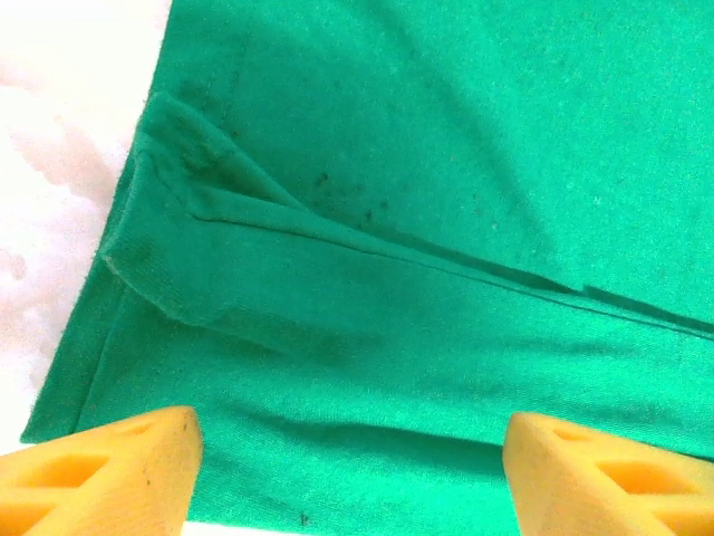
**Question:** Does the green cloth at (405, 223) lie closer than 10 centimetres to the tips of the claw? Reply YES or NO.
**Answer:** YES

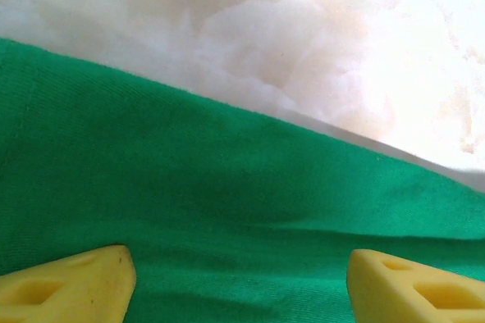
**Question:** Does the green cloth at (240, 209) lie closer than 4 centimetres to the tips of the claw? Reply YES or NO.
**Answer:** YES

